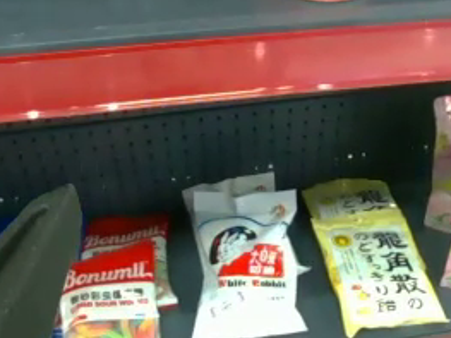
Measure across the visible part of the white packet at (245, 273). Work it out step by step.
Actual size ≈ 19.8 cm
Edge pixels: (242, 195), (249, 337)
Size in pixels = √((249 − 242)² + (337 − 195)²) = 142 px
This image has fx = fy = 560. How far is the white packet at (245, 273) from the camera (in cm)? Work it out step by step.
Distance = focal length × actual size / size in pixels = 560 × 19.8 / 142 = 78.1 cm
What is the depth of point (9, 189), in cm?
81.9
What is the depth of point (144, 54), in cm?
35.8
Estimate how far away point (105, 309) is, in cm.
70.0
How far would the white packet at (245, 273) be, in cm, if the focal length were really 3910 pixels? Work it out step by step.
Distance = focal length × actual size / size in pixels = 3910 × 19.8 / 142 = 545.2 cm
